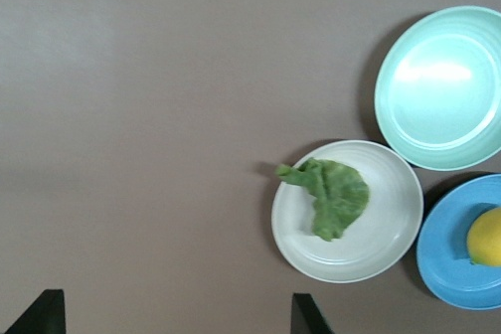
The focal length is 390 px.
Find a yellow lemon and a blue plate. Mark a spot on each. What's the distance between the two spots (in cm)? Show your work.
Yellow lemon: pixel (492, 236), depth: about 48.4 cm
Blue plate: pixel (465, 285), depth: about 54.6 cm
Offset in the image plane: about 8.3 cm
Depth offset = 54.6 - 48.4 = 6.2 cm
Total distance = sqrt(offset in the image plane^2 + depth offset^2) = sqrt(8.3^2 + 6.2^2) = 10.4 cm
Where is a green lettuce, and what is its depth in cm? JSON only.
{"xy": [337, 187], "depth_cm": 50.6}
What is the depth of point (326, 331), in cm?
12.1
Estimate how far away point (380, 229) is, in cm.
52.6
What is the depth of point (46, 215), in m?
0.526
